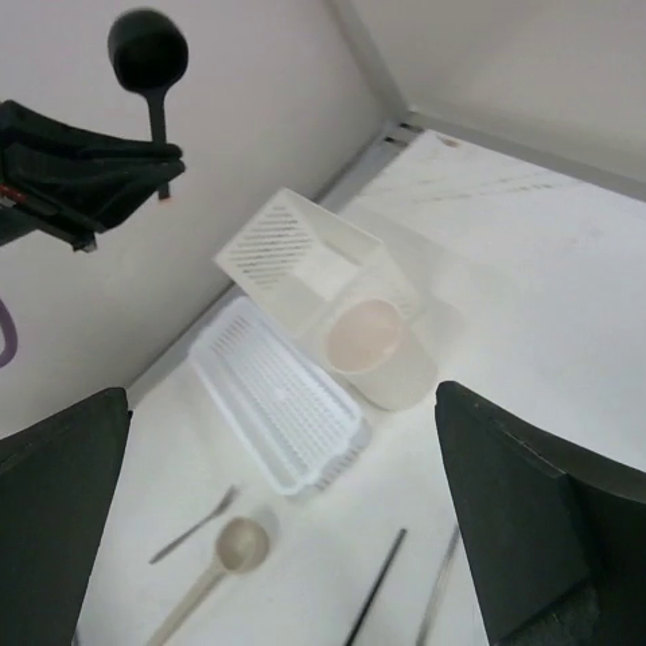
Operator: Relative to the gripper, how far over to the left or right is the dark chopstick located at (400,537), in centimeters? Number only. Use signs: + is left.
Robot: -8.6
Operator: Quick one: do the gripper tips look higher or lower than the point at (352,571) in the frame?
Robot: higher
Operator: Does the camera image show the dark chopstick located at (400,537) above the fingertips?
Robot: no
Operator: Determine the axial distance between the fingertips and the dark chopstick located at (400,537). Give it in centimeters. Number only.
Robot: 6.1
